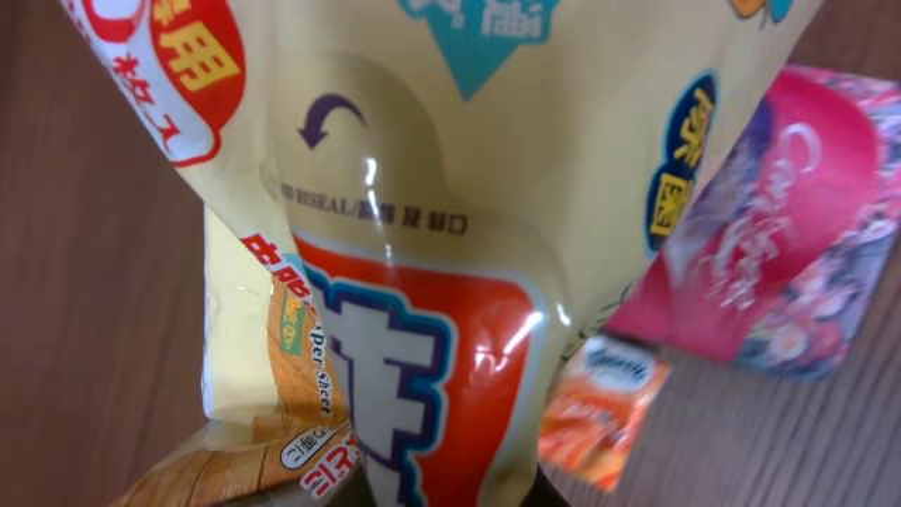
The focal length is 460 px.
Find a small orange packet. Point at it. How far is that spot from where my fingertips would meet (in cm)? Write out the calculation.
Where the fingertips would meet: pixel (445, 419), depth ≈ 9.5 cm
Small orange packet: pixel (599, 409), depth ≈ 22.9 cm
Ahead = object depth − fingertip depth = 22.9 − 9.5 = 13.4 cm
Right of the fingertips ≈ 7.7 cm
Down from the fingertips ≈ 4.4 cm
Total distance = √(ahead² + right² + down²) = √(13.4² + 7.7² + 4.4²) = 16.1 cm
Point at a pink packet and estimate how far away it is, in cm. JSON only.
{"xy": [789, 240], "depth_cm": 19.5}
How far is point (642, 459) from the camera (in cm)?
25.7
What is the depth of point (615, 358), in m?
0.226
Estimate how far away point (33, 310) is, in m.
0.329
